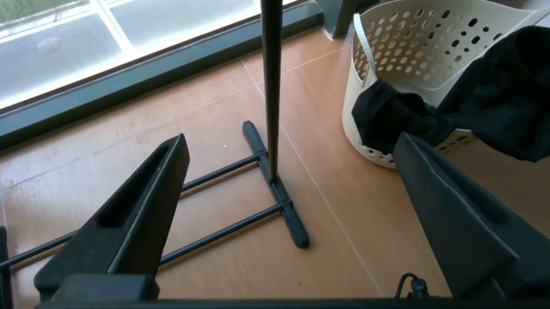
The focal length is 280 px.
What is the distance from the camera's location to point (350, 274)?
0.494 metres

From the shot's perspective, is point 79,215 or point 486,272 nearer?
point 486,272

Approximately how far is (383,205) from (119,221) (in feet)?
1.647

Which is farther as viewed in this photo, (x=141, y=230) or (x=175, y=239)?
(x=175, y=239)

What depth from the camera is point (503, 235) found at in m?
0.116

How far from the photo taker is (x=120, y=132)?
2.110 feet

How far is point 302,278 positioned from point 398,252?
181 millimetres

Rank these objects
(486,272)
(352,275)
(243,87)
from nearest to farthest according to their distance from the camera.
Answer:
(486,272)
(352,275)
(243,87)

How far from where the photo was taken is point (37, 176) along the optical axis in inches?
24.01

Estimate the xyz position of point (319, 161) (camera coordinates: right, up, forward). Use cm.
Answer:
(9.7, -1.3, 58.2)

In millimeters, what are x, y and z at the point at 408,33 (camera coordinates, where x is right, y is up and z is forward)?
(277, 249, 564)

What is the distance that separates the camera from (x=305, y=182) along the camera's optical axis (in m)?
0.567

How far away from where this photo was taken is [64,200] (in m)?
0.588

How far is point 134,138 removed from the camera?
2.086 ft

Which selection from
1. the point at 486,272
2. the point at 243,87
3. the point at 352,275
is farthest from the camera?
the point at 243,87

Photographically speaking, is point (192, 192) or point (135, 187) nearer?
point (135, 187)

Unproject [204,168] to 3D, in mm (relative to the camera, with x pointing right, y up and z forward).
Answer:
(-145, -28, 598)

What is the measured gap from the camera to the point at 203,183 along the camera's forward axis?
57.1cm

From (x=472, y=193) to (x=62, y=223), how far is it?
27.48 inches

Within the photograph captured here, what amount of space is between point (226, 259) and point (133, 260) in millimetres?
417

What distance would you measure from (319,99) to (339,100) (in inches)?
1.87

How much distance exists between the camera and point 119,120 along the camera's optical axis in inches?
25.83

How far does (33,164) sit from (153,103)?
294 millimetres
